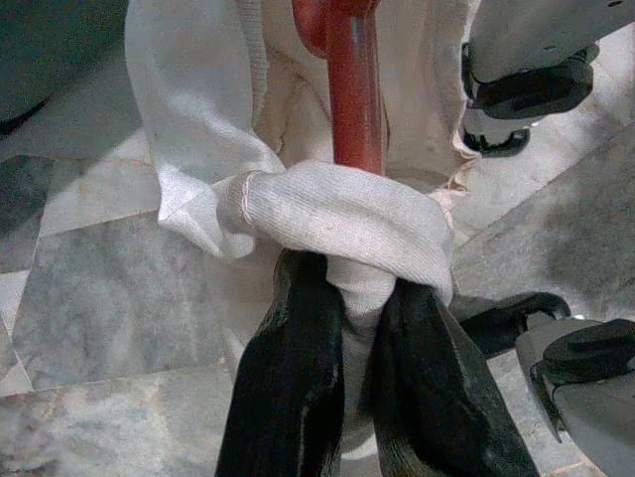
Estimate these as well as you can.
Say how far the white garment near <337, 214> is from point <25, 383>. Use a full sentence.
The estimated distance from point <25, 383> to the white garment near <337, 214> is 982 millimetres.

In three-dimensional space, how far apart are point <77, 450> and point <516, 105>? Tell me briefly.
Straight-line distance, point <77, 450> to point <516, 105>: 933 millimetres.

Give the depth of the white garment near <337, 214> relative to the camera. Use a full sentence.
Looking through the camera, the white garment near <337, 214> is about 66 millimetres away.

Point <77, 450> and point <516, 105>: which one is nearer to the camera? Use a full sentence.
Depth-wise, of point <77, 450> and point <516, 105>, the nearer is point <516, 105>.

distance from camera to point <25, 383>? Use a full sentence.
Relative to the camera, point <25, 383> sits at a depth of 793 millimetres.

